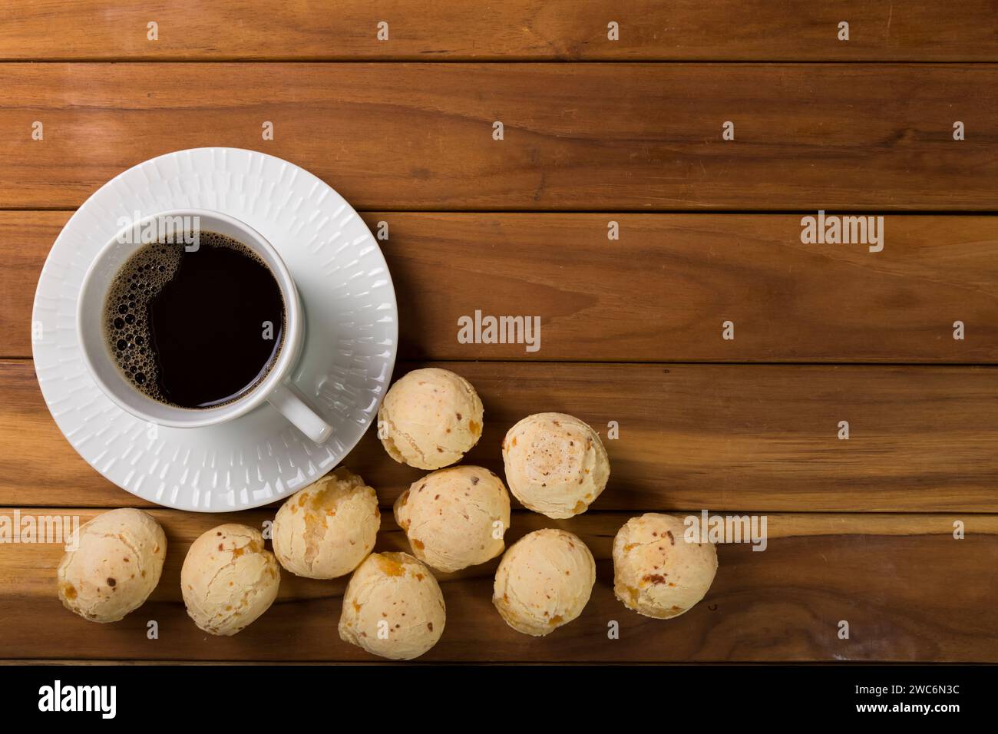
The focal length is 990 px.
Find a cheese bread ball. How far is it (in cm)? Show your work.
Position in the image: (455, 517)
Edge pixels: (402, 528), (508, 504)
Size in the image = sqrt((508 - 402)**2 + (528 - 504)**2) = 109 px
Physical size ~ 4.6 cm
Depth = focal length * physical size / size in the image = 990 * 4.6 / 109 = 41.8 cm
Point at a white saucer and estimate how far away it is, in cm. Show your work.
Position in the image: (319, 369)
Edge pixels: (122, 498), (328, 186)
Size in the image = sqrt((328 - 122)**2 + (498 - 186)**2) = 374 px
Physical size ~ 15.7 cm
Depth = focal length * physical size / size in the image = 990 * 15.7 / 374 = 41.6 cm
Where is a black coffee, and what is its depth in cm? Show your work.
Position in the image: (195, 322)
Edge pixels: (105, 325), (282, 315)
Size in the image = sqrt((282 - 105)**2 + (325 - 315)**2) = 177 px
Physical size ~ 7.0 cm
Depth = focal length * physical size / size in the image = 990 * 7.0 / 177 = 39.2 cm
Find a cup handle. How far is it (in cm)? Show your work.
Position in the image: (299, 414)
Edge pixels: (273, 389), (328, 438)
Size in the image = sqrt((328 - 273)**2 + (438 - 389)**2) = 74 px
Physical size ~ 2.7 cm
Depth = focal length * physical size / size in the image = 990 * 2.7 / 74 = 36.1 cm
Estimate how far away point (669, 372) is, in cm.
45.4
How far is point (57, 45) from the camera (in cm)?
45.6
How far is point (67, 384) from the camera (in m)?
0.419
